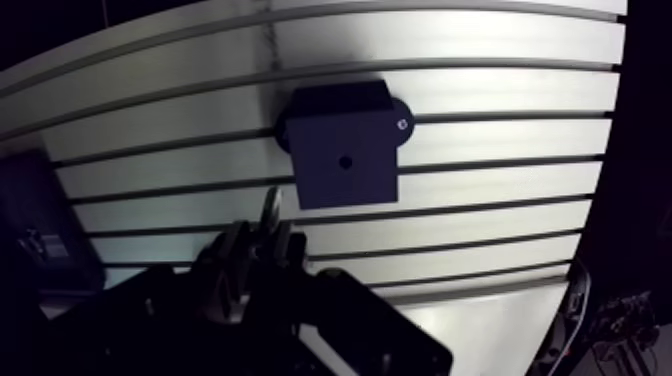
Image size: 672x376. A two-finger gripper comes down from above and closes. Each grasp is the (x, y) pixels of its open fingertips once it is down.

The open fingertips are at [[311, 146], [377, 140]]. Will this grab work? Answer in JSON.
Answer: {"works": false, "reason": "too_narrow"}

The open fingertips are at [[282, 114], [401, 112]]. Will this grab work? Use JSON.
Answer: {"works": true}

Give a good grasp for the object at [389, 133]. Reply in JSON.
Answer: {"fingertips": [[286, 148], [402, 139]]}

